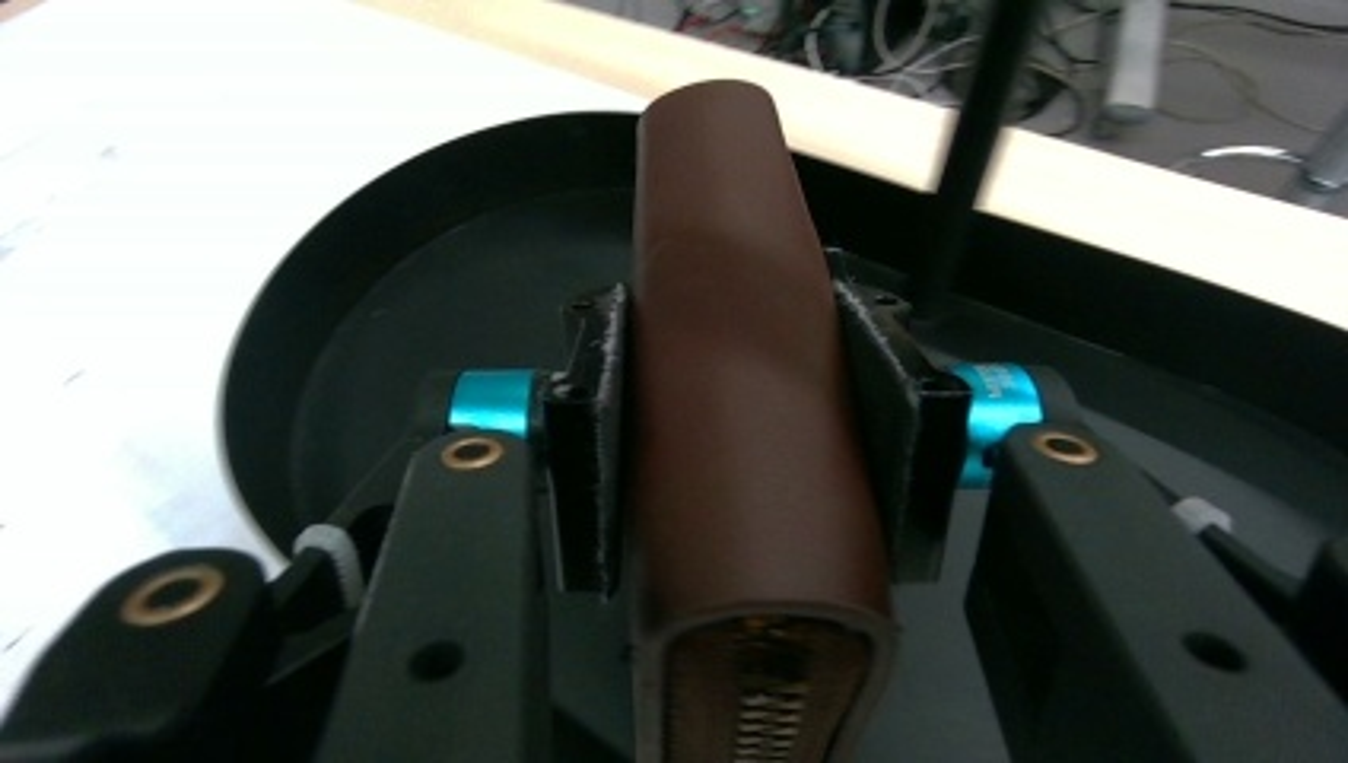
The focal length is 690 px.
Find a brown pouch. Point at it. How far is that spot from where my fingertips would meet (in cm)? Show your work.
Where the fingertips would meet: pixel (727, 421), depth ≈ 11.2 cm
Brown pouch: pixel (739, 367), depth ≈ 9.0 cm
Ahead = object depth − fingertip depth = 9.0 − 11.2 = -2.2 cm
Right of the fingertips ≈ 0.0 cm
Down from the fingertips ≈ -0.8 cm
Straight-line distance = √(ahead² + right² + down²) = √((-2.2)² + 0.0² + (-0.8)²) = 2.3 cm
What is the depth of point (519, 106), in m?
0.267
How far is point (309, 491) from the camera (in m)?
0.173
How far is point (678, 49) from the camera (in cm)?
31.7
